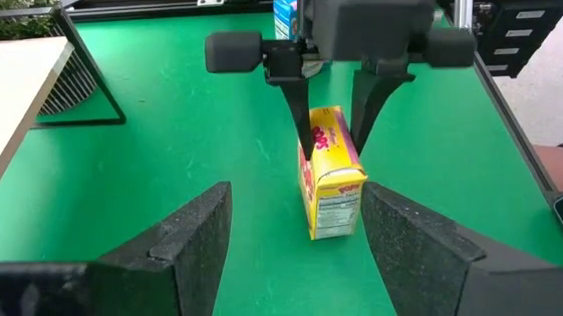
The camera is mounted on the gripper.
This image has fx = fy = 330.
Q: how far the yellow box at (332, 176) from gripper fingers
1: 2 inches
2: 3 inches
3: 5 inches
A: 3
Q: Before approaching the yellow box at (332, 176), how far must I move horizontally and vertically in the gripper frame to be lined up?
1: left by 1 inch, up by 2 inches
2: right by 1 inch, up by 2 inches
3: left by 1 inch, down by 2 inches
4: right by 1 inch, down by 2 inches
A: 4
